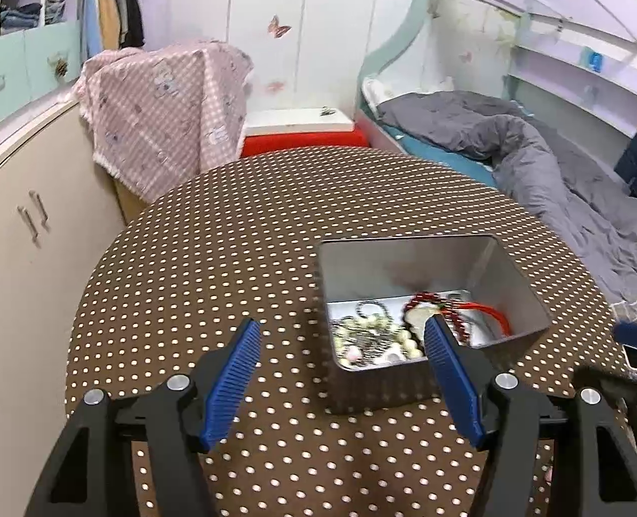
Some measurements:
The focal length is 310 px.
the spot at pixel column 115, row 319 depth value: 21.5 cm
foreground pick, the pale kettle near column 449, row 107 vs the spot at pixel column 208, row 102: not in frame
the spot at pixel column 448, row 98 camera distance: 138.6 cm
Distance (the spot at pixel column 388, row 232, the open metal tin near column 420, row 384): 18.6 cm
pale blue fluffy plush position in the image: no pale blue fluffy plush in this image
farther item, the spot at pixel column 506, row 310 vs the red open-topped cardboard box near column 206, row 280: not in this picture
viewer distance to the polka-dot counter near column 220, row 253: 28.2 cm
